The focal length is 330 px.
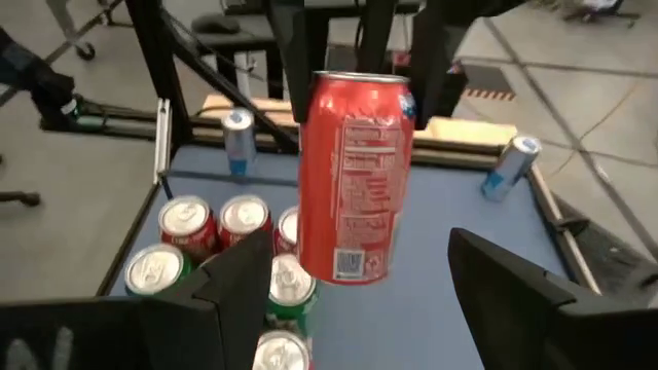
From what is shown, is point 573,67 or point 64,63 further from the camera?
point 573,67

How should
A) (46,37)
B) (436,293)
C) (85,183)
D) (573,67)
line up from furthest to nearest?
1. (573,67)
2. (46,37)
3. (85,183)
4. (436,293)

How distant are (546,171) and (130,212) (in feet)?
7.453

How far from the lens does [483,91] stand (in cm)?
255.1

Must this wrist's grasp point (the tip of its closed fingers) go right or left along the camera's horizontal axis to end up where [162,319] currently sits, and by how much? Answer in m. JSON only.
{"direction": "left", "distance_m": 0.035}

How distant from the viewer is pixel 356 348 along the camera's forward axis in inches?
17.91

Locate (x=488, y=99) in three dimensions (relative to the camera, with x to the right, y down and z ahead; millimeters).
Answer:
(1161, -657, 2487)

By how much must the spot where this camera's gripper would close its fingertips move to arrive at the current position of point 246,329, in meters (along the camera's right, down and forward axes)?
(-0.032, 0.016, -0.029)

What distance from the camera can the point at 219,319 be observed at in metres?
0.065

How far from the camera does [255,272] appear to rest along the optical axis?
8.4 centimetres

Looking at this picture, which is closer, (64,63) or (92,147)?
(92,147)

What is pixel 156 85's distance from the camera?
1.900ft

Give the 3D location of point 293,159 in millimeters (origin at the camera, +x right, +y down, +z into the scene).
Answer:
(-84, -55, 685)

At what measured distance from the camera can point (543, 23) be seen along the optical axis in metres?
3.577

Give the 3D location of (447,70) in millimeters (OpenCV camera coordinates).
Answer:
(60, -62, 176)

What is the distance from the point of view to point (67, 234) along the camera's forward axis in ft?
4.507

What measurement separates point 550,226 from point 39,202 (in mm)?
1908

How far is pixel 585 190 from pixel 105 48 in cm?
333.3

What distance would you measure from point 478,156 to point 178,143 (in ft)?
2.081

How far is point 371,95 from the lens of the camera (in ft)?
0.532

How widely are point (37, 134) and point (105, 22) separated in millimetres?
1449

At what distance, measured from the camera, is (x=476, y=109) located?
238.0 centimetres

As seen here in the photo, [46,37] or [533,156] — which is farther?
[46,37]

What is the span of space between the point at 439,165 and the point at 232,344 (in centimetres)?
69.1

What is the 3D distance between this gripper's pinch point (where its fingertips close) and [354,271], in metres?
0.094

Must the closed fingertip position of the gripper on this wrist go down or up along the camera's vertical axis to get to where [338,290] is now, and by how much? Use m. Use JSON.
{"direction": "down", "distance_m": 0.140}

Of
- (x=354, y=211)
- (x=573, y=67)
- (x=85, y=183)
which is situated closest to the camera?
(x=354, y=211)
